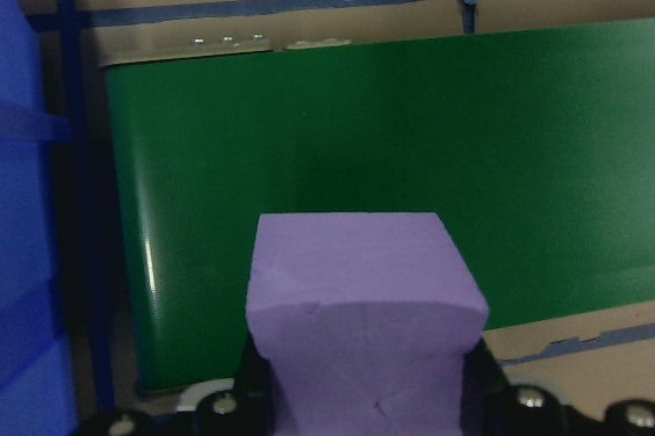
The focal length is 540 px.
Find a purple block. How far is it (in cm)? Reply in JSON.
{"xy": [367, 309], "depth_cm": 12.9}
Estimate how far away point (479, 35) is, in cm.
26.8
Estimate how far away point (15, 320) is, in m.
0.230
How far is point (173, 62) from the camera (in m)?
0.247
